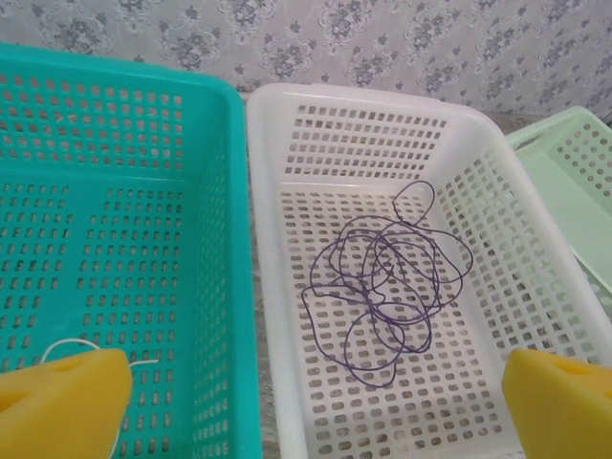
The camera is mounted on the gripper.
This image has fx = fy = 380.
Q: Along the optical axis, what's the offset from the spot at x=207, y=395 to the spot at x=477, y=398 in m? Number only.
A: 0.094
Q: Is the spot at x=98, y=342 less than 0.6 m out from the lens? True or false?
A: True.
Q: What depth would a depth sensor at the camera report for the spot at x=129, y=111 in m? Number only.
A: 0.313
Q: how far the spot at x=129, y=111 from the spot at x=516, y=294
In m, please. Number only.
A: 0.376
Q: If I'm looking through this camera, how far away is the spot at x=152, y=337 in m? Number only.
A: 0.290
Q: what is distance of the spot at x=318, y=133 to the camera
In m, please. Number only.
A: 0.375
Q: The spot at x=516, y=294: less than 0.7 m from camera? True or false?
A: True.
Q: Can you estimate how far the spot at x=207, y=395 is from the spot at x=98, y=342 in m? Number only.
A: 0.103
